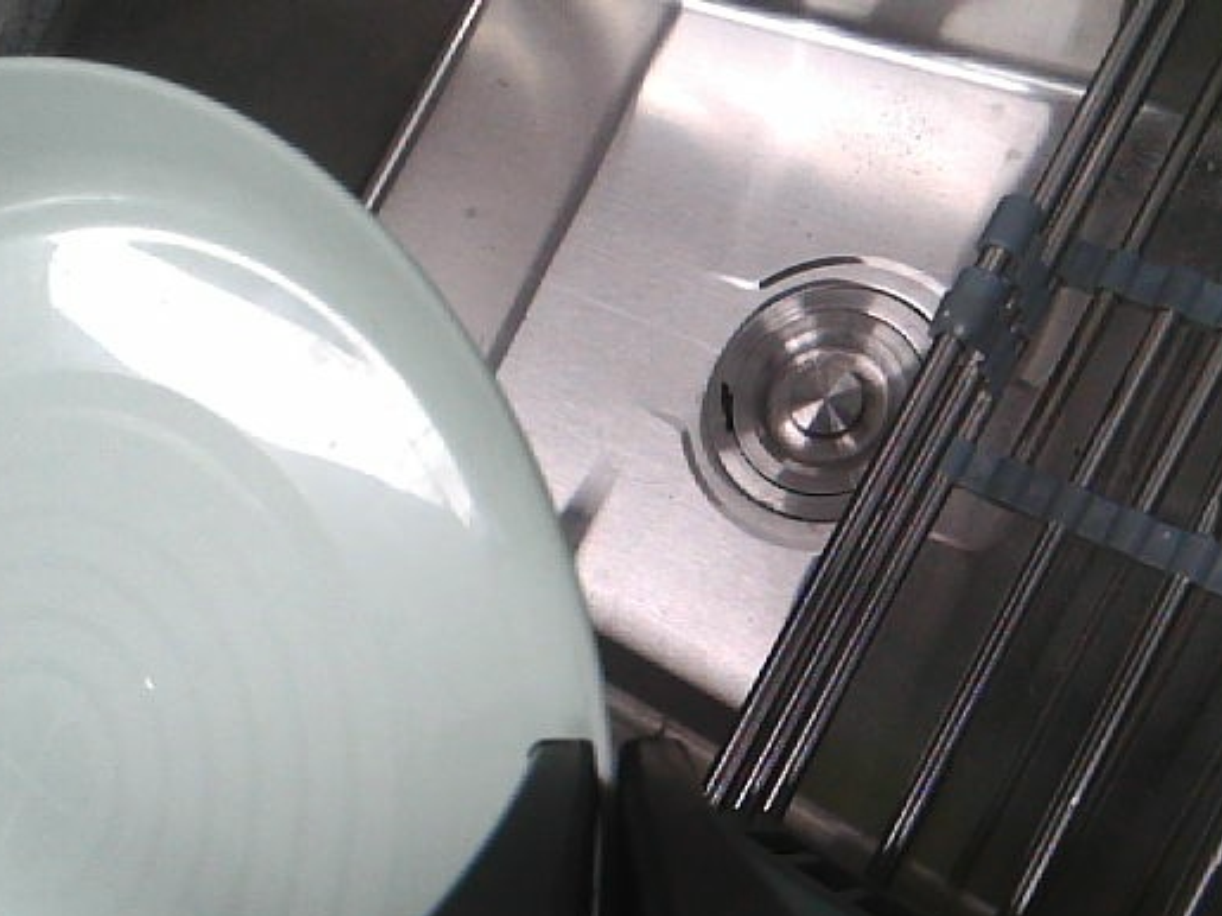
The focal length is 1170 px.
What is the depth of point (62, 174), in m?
0.16
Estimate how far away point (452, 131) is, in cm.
61.3
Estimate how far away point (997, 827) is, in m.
0.42
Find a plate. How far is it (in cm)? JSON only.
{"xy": [224, 634], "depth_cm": 14.7}
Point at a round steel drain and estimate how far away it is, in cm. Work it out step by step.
Pixel: (810, 380)
Edges: (748, 499), (859, 284)
Apparent size = √((859 − 748)² + (499 − 284)²) = 242 px
Physical size ≈ 10.7 cm
Distance from the camera = focal length × physical size / apparent size = 1170 × 10.7 / 242 = 51.7 cm
